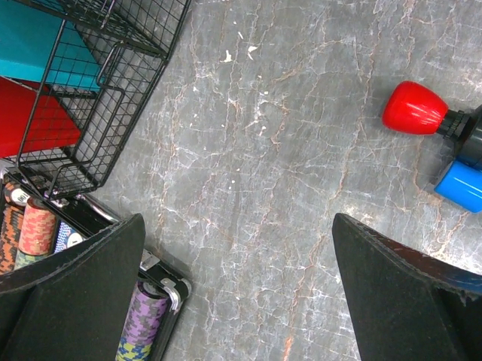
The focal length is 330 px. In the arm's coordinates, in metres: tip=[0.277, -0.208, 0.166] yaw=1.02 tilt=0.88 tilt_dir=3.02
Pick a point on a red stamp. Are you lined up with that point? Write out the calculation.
Red stamp: at (415, 109)
Where the gripper would land if lowered vertically: (318, 186)
Error right in the picture ≈ 0.072 m
Error up in the picture ≈ 0.060 m
Picture right, in the arm's axes = (cos(yaw), sin(yaw)) = (cos(1.02), sin(1.02)) = (0.523, 0.852)
Picture up, in the arm's axes = (-sin(yaw), cos(yaw)) = (-0.852, 0.523)
Move = error right × picture right + error up × picture up = 0.072 × (0.523, 0.852) + 0.060 × (-0.852, 0.523) = (-0.013, 0.093) m
Target = tip + move = (0.277, -0.208) + (-0.013, 0.093) = (0.264, -0.115) m
Distance to move = √((-0.013)² + 0.093²) = 0.094 m
Lined up (within 0.02 m)? 0.094 ≥ 0.02, so no
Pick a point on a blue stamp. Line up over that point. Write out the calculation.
Blue stamp: at (471, 186)
Where the gripper would land if lowered vertically: (318, 186)
Error right in the picture ≈ 0.108 m
Error up in the picture ≈ 0.008 m
Picture right, in the arm's axes = (cos(yaw), sin(yaw)) = (cos(1.02), sin(1.02)) = (0.523, 0.852)
Picture up, in the arm's axes = (-sin(yaw), cos(yaw)) = (-0.852, 0.523)
Move = error right × picture right + error up × picture up = 0.108 × (0.523, 0.852) + 0.008 × (-0.852, 0.523) = (0.050, 0.096) m
Target = tip + move = (0.277, -0.208) + (0.050, 0.096) = (0.327, -0.112) m
Distance to move = √(0.050² + 0.096²) = 0.108 m
Lined up before moving (within 0.02 m)? 0.108 ≥ 0.02, so no
